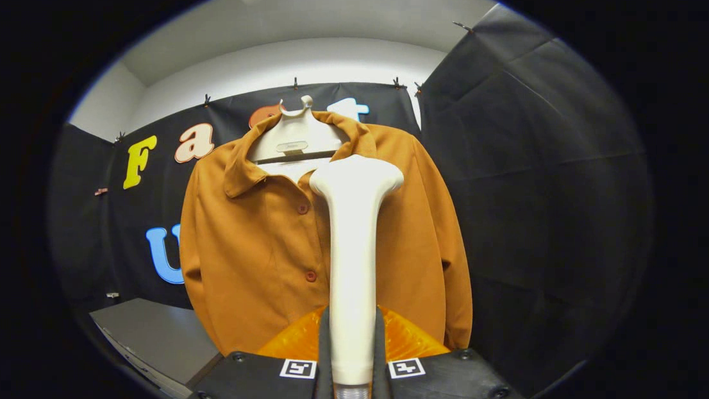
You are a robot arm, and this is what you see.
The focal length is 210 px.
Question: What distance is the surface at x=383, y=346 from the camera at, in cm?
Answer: About 7.6 cm

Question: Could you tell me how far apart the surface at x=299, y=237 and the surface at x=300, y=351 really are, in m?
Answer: About 0.204 m

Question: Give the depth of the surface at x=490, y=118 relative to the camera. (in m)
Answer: About 0.571 m

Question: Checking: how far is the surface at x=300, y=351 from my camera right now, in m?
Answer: About 0.070 m

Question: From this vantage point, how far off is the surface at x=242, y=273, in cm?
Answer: About 25.1 cm

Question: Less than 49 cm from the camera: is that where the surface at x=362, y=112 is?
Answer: No

